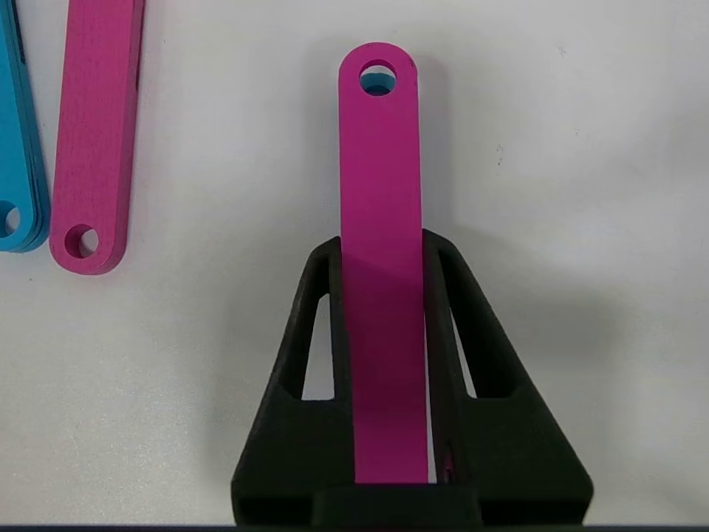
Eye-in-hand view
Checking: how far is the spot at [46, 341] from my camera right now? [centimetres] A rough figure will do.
~13 cm
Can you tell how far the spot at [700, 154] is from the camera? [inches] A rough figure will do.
~5 in
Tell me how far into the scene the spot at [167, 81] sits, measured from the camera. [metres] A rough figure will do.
~0.13 m
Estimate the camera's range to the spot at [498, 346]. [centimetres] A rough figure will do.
~9 cm
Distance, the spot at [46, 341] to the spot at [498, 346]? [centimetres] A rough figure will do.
~12 cm
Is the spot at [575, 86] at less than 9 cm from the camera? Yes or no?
No
